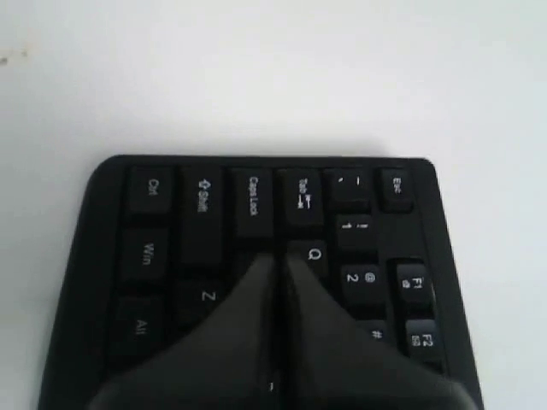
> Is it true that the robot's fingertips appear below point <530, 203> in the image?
yes
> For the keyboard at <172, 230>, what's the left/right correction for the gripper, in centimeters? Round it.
4 centimeters to the left
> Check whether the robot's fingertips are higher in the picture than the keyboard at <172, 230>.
no
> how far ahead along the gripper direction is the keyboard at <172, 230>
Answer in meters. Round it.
0.04 meters
